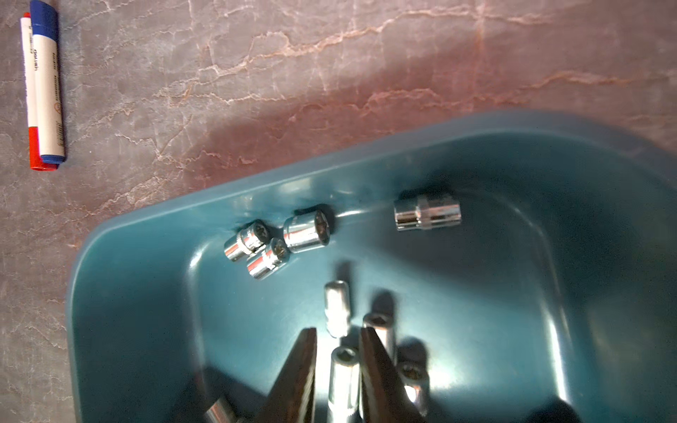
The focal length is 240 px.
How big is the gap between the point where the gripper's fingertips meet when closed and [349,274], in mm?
47

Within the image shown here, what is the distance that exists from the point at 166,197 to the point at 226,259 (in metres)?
0.076

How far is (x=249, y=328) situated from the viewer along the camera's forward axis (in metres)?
0.163

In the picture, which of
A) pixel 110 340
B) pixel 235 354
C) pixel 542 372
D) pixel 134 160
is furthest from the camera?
pixel 134 160

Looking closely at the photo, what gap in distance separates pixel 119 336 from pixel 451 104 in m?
0.222

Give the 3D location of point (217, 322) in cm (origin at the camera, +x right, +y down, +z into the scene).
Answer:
(-8.4, 7.8, 17.1)

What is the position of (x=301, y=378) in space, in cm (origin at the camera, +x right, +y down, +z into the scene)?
(-0.9, 4.7, 7.0)

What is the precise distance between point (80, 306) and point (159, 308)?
4.0 centimetres

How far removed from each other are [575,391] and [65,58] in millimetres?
448

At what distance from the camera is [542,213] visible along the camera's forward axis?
10.3 cm

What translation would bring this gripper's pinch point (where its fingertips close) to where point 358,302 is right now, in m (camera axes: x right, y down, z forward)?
(0.013, 0.001, 0.042)

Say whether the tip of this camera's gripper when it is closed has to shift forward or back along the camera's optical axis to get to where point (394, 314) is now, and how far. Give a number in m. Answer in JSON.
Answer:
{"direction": "forward", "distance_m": 0.036}

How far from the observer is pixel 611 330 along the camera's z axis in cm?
8.8

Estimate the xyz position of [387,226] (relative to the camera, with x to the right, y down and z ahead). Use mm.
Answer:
(30, 10, 131)

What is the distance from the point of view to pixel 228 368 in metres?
0.168

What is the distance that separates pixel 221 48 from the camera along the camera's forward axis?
171mm

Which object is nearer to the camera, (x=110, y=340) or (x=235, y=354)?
(x=110, y=340)

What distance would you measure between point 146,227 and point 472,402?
18.1 cm

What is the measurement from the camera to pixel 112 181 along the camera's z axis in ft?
0.700

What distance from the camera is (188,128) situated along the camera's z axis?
18.3 centimetres

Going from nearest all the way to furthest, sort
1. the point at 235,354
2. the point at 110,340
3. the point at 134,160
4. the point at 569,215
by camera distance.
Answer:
the point at 569,215 → the point at 110,340 → the point at 235,354 → the point at 134,160

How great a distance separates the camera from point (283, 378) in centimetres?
6.9

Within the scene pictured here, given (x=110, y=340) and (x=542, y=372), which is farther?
(x=110, y=340)

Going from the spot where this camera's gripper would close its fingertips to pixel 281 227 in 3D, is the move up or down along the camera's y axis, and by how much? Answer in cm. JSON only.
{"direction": "up", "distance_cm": 3.9}

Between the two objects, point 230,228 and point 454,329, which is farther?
point 230,228

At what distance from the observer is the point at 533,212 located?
4.17 inches

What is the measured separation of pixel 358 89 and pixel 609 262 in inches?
5.03
